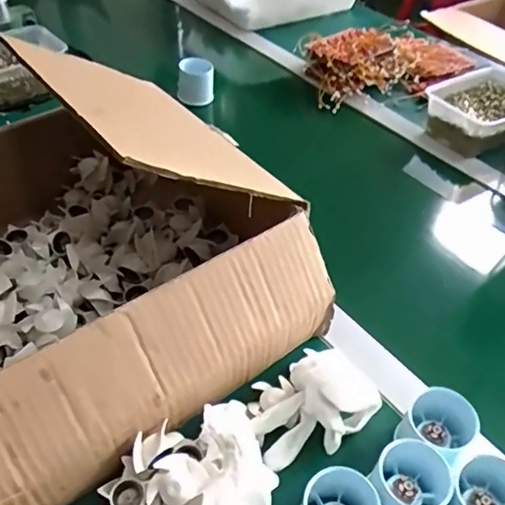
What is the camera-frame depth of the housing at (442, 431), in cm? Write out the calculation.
Opposite edges: (394, 439), (480, 422)
Physical span parallel to the image plane: about 6.7 cm
Apparent span = sqrt((480 - 394)^2 + (439 - 422)^2) = 88 px
Focal length: about 530 px
Distance = focal length * physical span / apparent span = 530 * 6.7 / 88 = 40.4 cm
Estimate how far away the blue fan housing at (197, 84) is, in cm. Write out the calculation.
Opposite edges: (195, 57), (195, 106)
Physical span parallel to the image plane: about 7.4 cm
Apparent span = 106 - 57 = 49 px
Distance = focal length * physical span / apparent span = 530 * 7.4 / 49 = 80.0 cm
